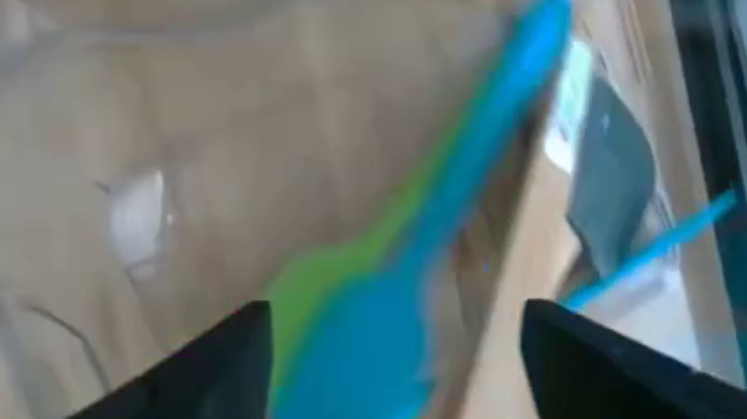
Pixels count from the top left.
If the gripper must move toward the teal handle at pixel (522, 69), should it shift left or right in the camera image?
Options: right | left
right
If the teal handle were pushed directly away from the centre of the photo, which way would it move in the image, right or left?
Options: left | right
right
